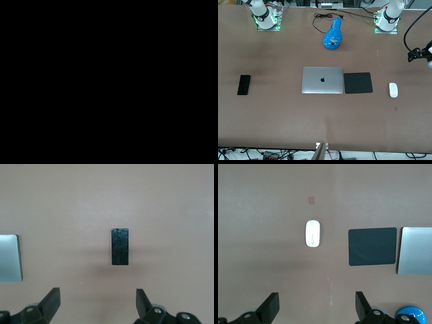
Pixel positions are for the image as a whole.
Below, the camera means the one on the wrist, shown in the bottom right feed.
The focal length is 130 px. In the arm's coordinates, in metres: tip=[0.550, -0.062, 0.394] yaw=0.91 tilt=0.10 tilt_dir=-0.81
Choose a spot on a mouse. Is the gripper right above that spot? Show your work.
Mouse: pixel (312, 233)
Spot straight below the gripper: (325, 242)
Error right in the picture ≈ -0.050 m
Error up in the picture ≈ 0.040 m
Picture right, in the arm's axes = (cos(yaw), sin(yaw)) = (cos(0.91), sin(0.91)) = (0.614, 0.790)
Picture up, in the arm's axes = (-sin(yaw), cos(yaw)) = (-0.790, 0.614)
Move = error right × picture right + error up × picture up = -0.050 × (0.614, 0.790) + 0.040 × (-0.790, 0.614) = (-0.062, -0.015) m
Goal = tip + move = (0.550, -0.062) + (-0.062, -0.015) = (0.488, -0.077) m
Distance to move = √((-0.062)² + (-0.015)²) = 0.064 m
Lined up (within 0.02 m)? 0.064 ≥ 0.02, so no
